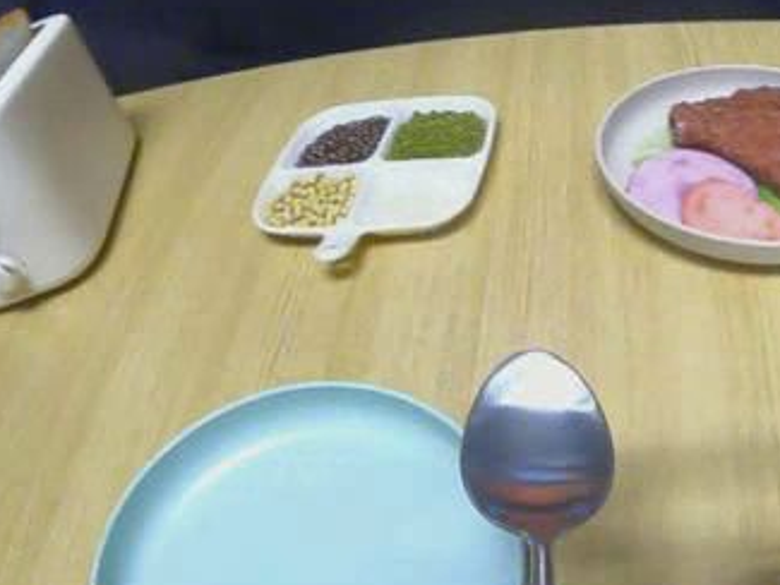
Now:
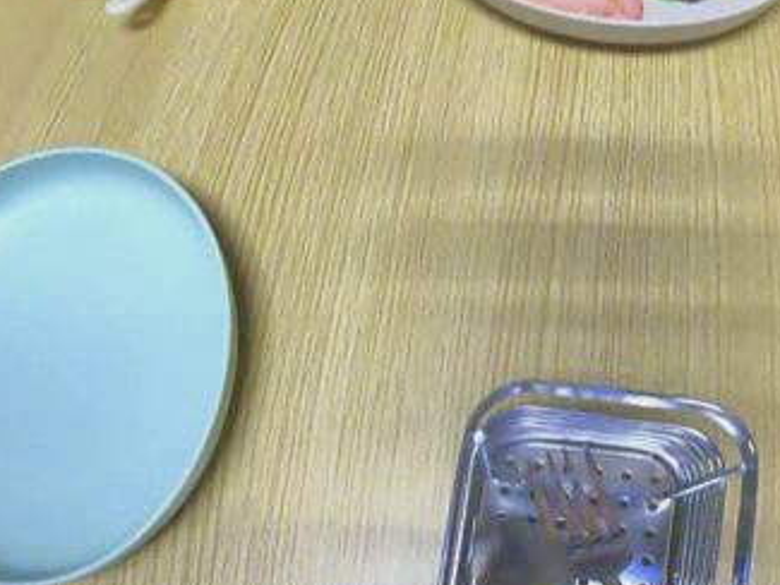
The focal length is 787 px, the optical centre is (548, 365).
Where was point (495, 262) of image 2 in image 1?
[730, 459]
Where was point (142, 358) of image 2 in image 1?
[418, 567]
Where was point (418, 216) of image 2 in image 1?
[655, 427]
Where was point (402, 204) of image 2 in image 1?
[638, 418]
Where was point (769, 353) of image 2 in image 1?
out of view
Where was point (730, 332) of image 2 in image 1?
out of view
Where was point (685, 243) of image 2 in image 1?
out of view
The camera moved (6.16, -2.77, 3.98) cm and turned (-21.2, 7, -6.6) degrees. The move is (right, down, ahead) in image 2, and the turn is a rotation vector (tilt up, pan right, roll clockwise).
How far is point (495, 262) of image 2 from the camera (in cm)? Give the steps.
In image 1: (730, 459)
Lens distortion: too large to triangulate
Depth by eye ~ 30.3 cm
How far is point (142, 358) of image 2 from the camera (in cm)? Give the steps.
In image 1: (418, 567)
Lens distortion: too large to triangulate
Depth by eye ~ 28.2 cm
